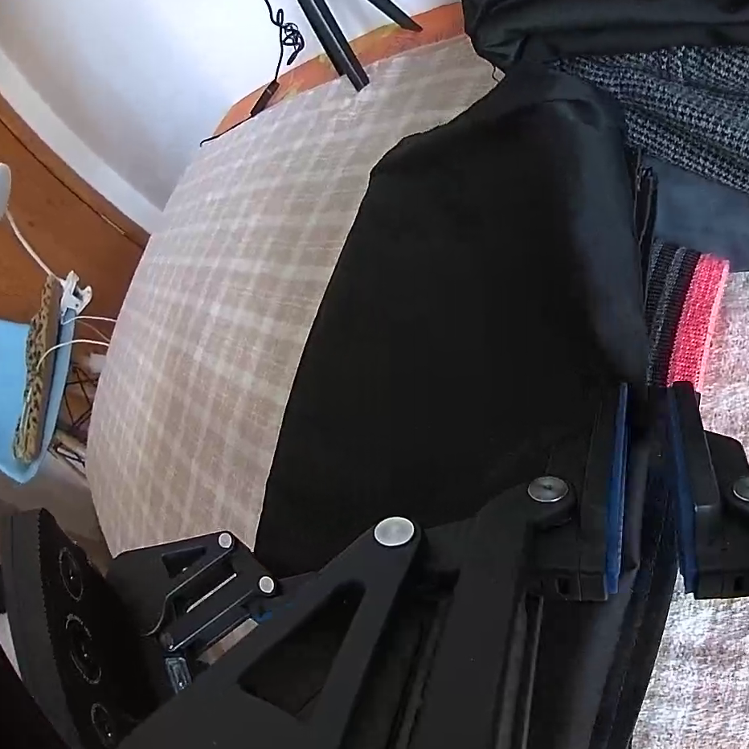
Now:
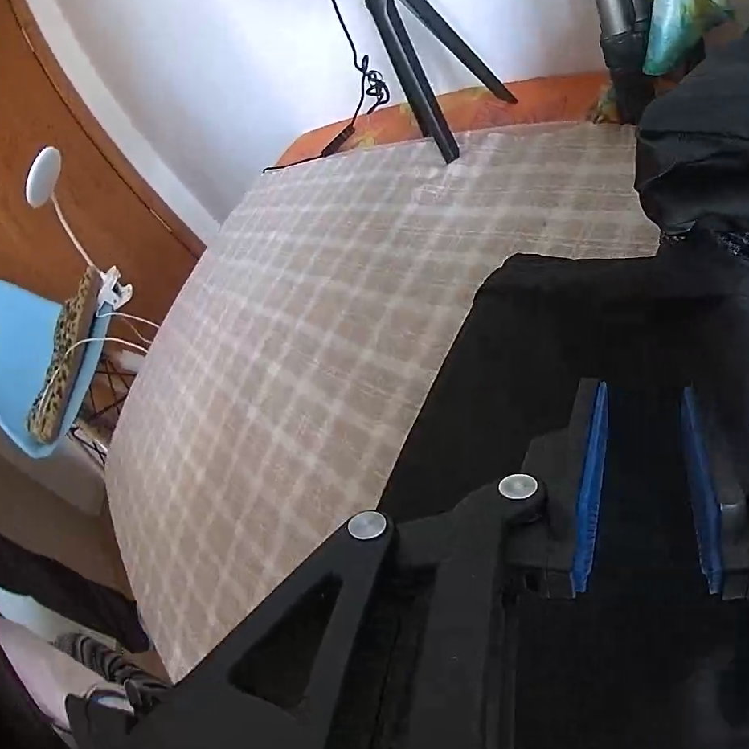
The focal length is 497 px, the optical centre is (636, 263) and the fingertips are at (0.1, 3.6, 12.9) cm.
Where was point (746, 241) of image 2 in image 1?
[576, 69]
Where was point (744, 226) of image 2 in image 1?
[562, 48]
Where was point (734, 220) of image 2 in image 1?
[549, 41]
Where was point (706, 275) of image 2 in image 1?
[521, 90]
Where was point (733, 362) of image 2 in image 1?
[554, 168]
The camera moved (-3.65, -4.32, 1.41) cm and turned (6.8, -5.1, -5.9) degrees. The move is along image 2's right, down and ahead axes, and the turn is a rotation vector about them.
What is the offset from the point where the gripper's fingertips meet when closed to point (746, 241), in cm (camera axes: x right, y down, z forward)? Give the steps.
Match in image 1: (576, 69)
Lens distortion: too large to triangulate
Estimated depth ≈ 17.1 cm
Right of the camera = (x - centre x) × depth / focal length = (746 - 636) × 17.1 / 497 = 3.8 cm
Down from the camera = (y - centre y) × depth / focal length = (241 - 263) × 17.1 / 497 = -0.8 cm
Offset = (right, down, depth) - fingertips = (3.8, -0.8, 17.1) - (0.1, 3.6, 12.9) = (3.7, -4.4, 4.2) cm
Is that point where the fingertips would close? no
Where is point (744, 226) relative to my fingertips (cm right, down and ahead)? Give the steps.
Match in image 1: (562, 48)
Lens distortion: large, but it has little effect on this depth
With the camera's turn undone = (562, 48) rotated by (-6.8, 5.1, 5.9) degrees = (627, 112)
Shift in x = 627 - 744 = -117 px
Pixels from centre = 627 - 636 = -9 px
Depth = (focal length × move right - pixels from centre × move ahead) / shift = (497 × (-3.65) - (-9) × 1.41) / (-117) = (-1814.05 - (-12.69)) / (-117) = -1801.36 / (-117) = 15.4 cm
Right of the camera = (x - centre x) × depth / focal length = (744 - 636) × 15.4 / 497 = 3.3 cm
Down from the camera = (y - centre y) × depth / focal length = (226 - 263) × 15.4 / 497 = -1.1 cm
Offset = (right, down, depth) - fingertips = (3.3, -1.1, 15.4) - (0.1, 3.6, 12.9) = (3.2, -4.7, 2.5) cm
Is that point where the fingertips would close? no
